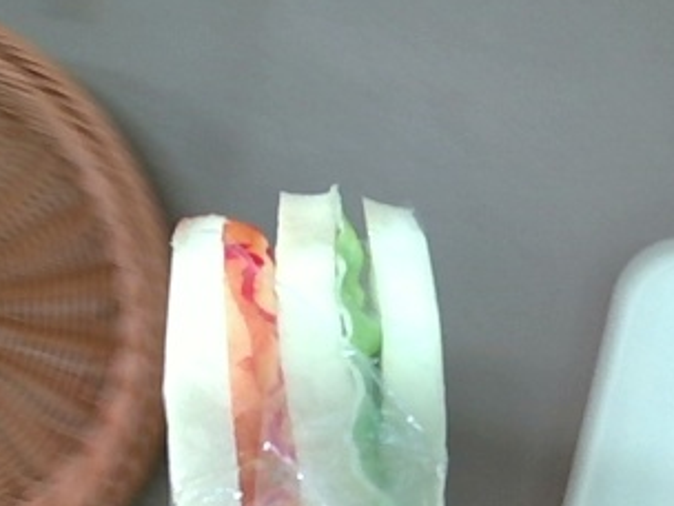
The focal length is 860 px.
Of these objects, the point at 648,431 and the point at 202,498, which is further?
the point at 648,431

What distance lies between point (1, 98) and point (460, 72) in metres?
0.22

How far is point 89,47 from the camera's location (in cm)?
44.5

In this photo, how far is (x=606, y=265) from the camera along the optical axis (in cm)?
41.7

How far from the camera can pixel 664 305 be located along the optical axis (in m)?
0.41

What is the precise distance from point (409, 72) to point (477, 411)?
0.559ft

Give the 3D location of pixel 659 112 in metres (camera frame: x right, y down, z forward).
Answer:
(0.156, -0.068, 0.416)

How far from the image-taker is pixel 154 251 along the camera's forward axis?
382 millimetres

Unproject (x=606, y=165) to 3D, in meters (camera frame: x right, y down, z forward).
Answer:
(0.132, -0.042, 0.418)

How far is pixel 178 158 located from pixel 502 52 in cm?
16.7

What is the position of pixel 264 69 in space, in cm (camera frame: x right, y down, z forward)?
(-3.5, -8.9, 43.6)

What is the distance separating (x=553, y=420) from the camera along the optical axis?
16.44 inches

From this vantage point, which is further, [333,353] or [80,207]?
[80,207]

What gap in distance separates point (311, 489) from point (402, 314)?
0.116 ft

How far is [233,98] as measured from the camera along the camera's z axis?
43.8cm

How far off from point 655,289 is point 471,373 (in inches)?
3.88

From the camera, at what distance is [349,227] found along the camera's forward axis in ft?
0.54

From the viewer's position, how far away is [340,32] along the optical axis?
17.04 inches

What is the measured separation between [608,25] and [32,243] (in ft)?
0.98

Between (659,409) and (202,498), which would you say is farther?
(659,409)

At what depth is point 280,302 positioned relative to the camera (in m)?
0.14
